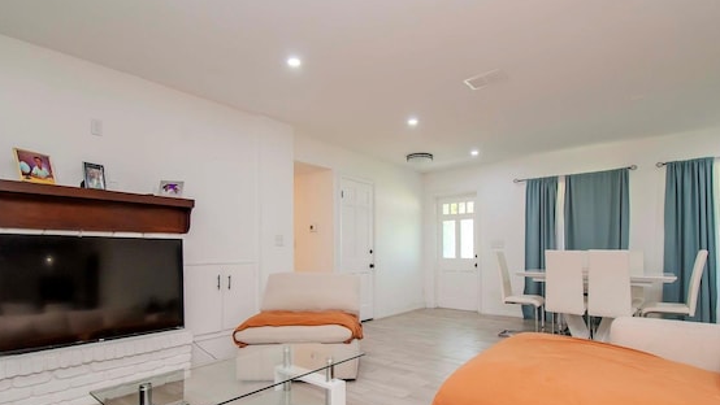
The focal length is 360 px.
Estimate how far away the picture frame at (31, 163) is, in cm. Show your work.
Endpoints: (13, 148), (54, 182)
True size ≈ 38.9 cm
Size in the image = sqrt((54 - 13)^2 + (182 - 148)^2) = 53 px
Depth = focal length * true size / size in the image = 360 * 38.9 / 53 = 264.2 cm
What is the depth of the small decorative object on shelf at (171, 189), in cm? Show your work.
Endpoints: (159, 188), (183, 188)
True size ≈ 22.7 cm
Size in the image = 183 - 159 = 24 px
Depth = focal length * true size / size in the image = 360 * 22.7 / 24 = 340.5 cm
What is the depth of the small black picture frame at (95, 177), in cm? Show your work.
Endpoints: (94, 163), (94, 189)
True size ≈ 20.9 cm
Size in the image = 189 - 163 = 26 px
Depth = focal length * true size / size in the image = 360 * 20.9 / 26 = 289.4 cm
